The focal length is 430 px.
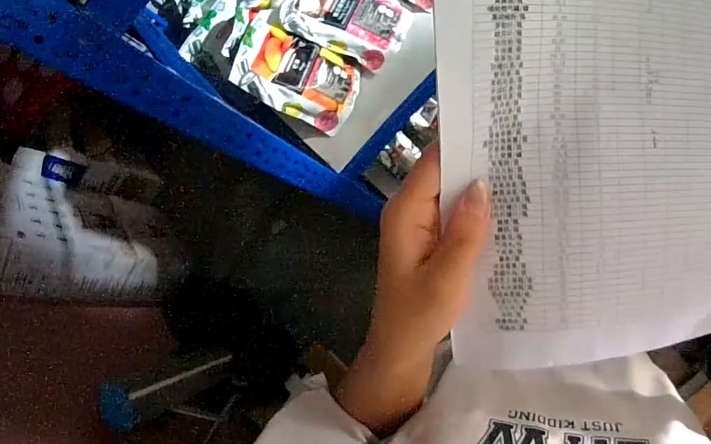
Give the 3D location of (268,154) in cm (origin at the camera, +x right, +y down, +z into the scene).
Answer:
(-11.9, -8.8, 56.5)

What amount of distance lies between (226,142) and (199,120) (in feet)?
0.170

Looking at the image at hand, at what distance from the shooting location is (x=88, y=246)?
1233 millimetres

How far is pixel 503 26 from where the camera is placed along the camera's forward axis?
6.32 inches

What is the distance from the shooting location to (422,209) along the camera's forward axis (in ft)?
0.651

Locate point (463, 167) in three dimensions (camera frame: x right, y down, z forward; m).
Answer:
(0.050, -0.025, 0.193)

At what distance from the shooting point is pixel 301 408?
0.306m

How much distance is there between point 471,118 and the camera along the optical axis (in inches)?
7.13

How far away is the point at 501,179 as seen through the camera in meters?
0.198

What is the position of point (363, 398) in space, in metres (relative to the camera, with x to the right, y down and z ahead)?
(0.001, 0.122, 0.283)

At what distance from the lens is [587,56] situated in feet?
0.559

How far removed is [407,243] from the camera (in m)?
0.200

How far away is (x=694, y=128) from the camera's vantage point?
163mm
